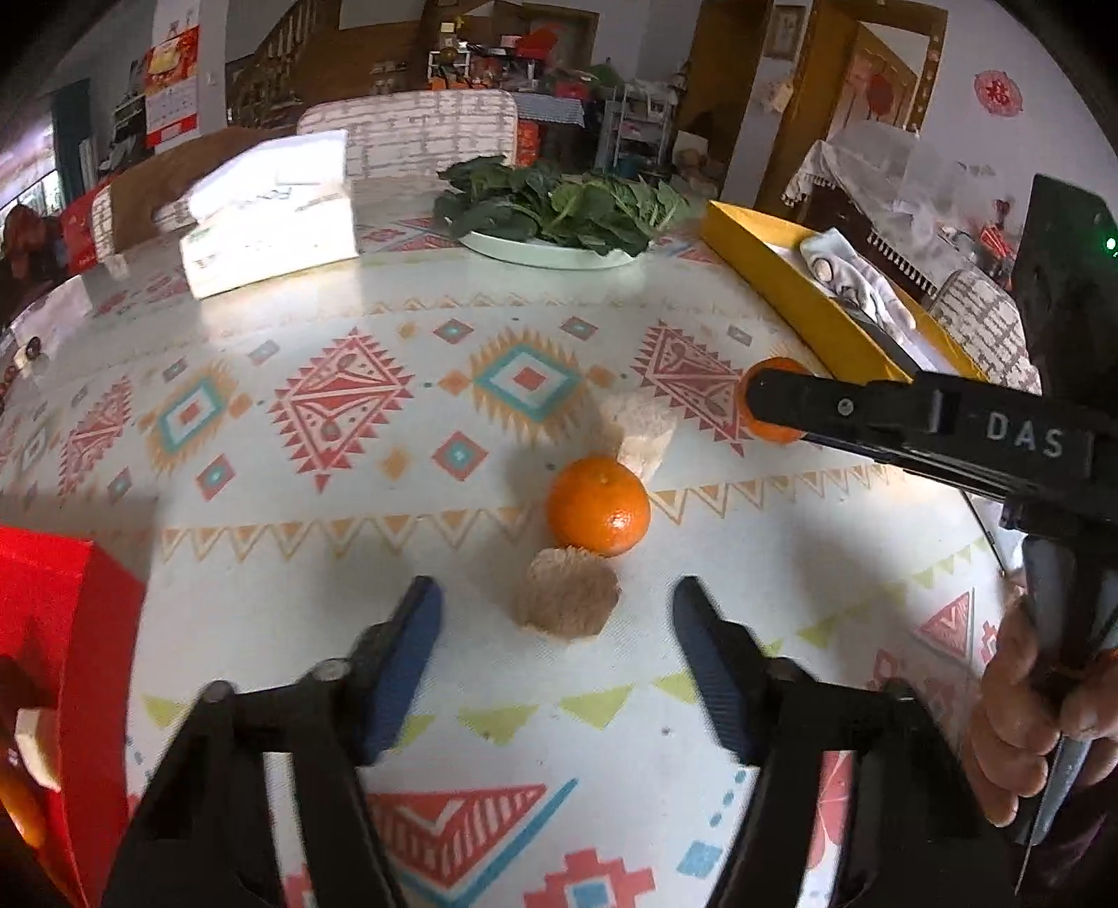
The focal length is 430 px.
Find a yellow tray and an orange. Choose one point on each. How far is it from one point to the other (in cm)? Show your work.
Yellow tray: at (735, 231), depth ≈ 32.2 cm
Orange: at (599, 508), depth ≈ 13.0 cm
Offset in the image plane ≈ 27.3 cm
Depth offset = 32.2 - 13.0 = 19.2 cm
Total distance = sqrt(offset in the image plane^2 + depth offset^2) = sqrt(27.3^2 + 19.2^2) = 33.4 cm
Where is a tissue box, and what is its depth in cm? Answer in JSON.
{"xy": [293, 228], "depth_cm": 22.3}
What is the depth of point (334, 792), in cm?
4.2
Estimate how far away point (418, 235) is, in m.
0.303
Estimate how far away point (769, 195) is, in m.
1.976
